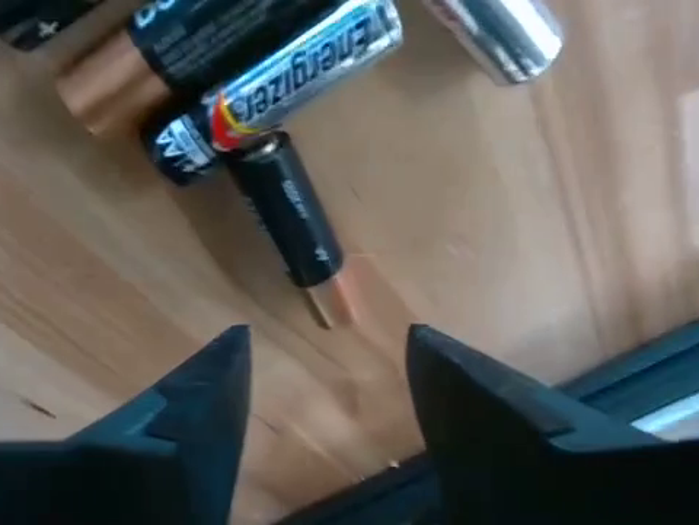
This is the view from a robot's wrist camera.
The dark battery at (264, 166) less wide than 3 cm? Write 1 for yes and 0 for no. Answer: 1
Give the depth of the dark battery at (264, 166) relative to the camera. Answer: 9.9 cm.
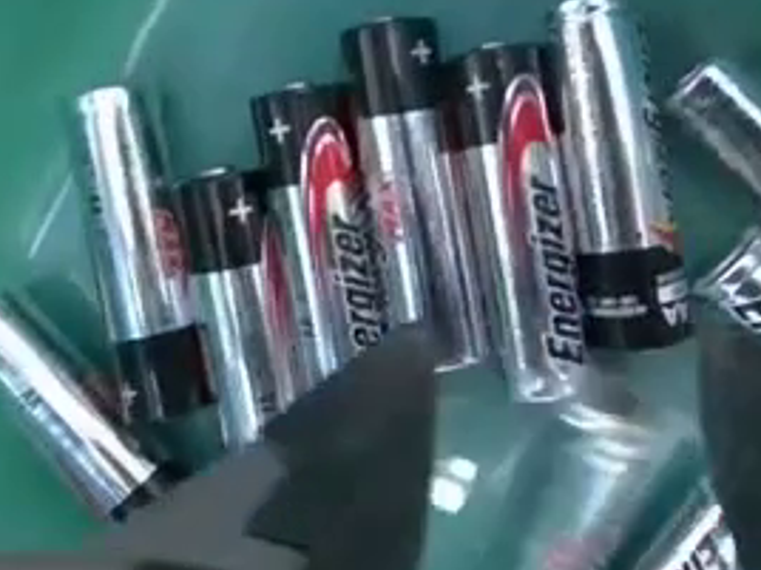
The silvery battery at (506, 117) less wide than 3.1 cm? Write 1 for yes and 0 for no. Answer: 1
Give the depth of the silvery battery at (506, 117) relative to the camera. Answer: 12.2 cm.
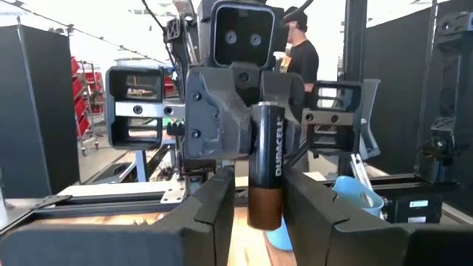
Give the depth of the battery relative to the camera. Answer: 9.5 cm.
